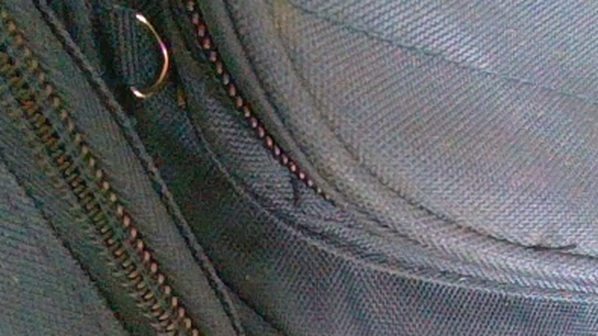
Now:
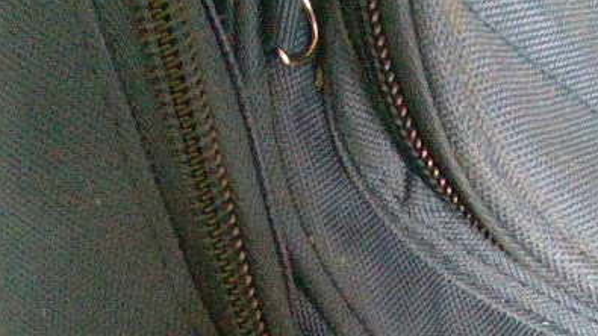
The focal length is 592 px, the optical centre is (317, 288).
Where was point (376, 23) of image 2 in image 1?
moved
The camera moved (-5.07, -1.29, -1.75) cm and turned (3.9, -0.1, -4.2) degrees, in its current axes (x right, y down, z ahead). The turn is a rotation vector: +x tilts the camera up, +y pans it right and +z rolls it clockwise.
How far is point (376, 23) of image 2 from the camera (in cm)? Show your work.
Match in image 1: it moved, so can't triangulate
Depth ≈ 11.5 cm
